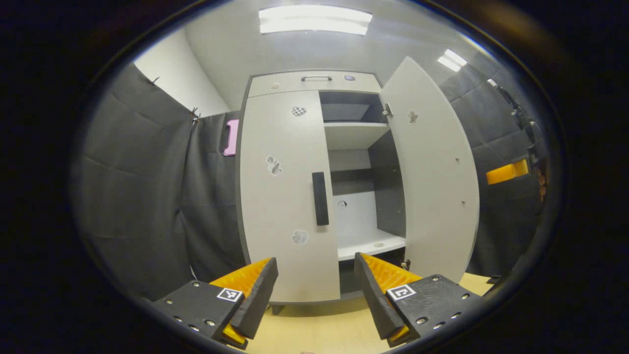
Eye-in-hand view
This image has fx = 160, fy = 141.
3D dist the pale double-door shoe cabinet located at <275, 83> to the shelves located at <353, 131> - 0.363 m
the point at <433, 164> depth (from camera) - 0.300 m
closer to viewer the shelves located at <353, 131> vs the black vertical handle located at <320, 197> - The black vertical handle
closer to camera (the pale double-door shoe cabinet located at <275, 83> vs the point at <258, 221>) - The point at <258, 221>
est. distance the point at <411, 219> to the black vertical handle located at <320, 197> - 0.310 m
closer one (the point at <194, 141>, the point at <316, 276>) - The point at <316, 276>
